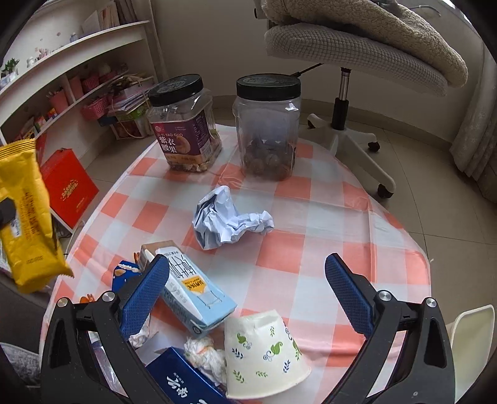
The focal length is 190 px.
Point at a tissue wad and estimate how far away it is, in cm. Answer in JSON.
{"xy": [205, 351], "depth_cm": 14.4}
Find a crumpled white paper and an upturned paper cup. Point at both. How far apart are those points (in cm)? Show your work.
Crumpled white paper: at (227, 218), depth ≈ 23.0 cm
Upturned paper cup: at (262, 351), depth ≈ 12.4 cm
Difference across the image ≈ 11.3 cm
Depth difference = 23.0 − 12.4 = 10.6 cm
Straight-line distance = √(difference across the image² + depth difference²) = √(11.3² + 10.6²) = 15.5 cm
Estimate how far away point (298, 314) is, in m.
0.19
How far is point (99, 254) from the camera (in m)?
0.25
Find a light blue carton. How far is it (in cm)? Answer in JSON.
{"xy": [193, 292], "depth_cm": 17.2}
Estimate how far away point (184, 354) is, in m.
0.14
